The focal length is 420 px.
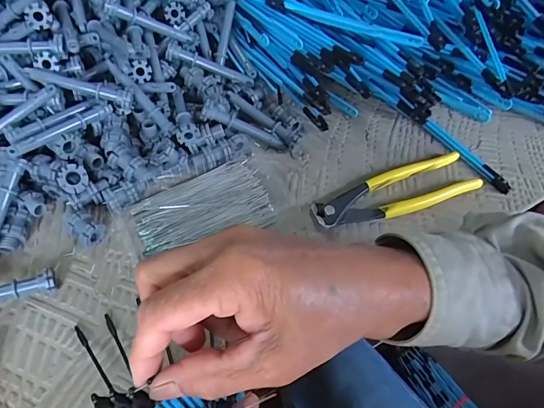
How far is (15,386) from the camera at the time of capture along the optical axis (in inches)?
12.03

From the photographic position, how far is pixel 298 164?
16.84 inches

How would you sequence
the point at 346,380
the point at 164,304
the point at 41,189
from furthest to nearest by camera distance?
the point at 346,380 → the point at 41,189 → the point at 164,304

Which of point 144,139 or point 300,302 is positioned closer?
point 300,302

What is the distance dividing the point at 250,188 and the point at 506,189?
24.5 cm

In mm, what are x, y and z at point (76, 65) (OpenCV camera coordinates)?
(-184, -131, 388)

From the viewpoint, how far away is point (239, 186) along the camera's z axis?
404 mm

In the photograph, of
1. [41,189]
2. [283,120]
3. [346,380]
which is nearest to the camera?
[41,189]

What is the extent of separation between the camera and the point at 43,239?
1.226 feet

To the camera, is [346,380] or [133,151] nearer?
[133,151]

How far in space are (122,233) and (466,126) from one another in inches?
14.74

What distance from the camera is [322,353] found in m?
0.183

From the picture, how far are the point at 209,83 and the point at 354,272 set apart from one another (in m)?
0.308

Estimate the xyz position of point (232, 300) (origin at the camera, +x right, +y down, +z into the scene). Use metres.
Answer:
(-0.016, 0.039, 0.168)

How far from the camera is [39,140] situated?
35.3 cm

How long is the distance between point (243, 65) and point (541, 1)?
1.075 feet

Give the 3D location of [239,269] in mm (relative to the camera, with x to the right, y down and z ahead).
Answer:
(-13, 26, 169)

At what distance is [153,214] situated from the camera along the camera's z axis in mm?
384

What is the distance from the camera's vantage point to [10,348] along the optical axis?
0.320 meters

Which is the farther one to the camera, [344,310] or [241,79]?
[241,79]

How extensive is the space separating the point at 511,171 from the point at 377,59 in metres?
0.175

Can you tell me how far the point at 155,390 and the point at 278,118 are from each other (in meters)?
0.314

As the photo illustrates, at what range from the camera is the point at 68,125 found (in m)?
0.371
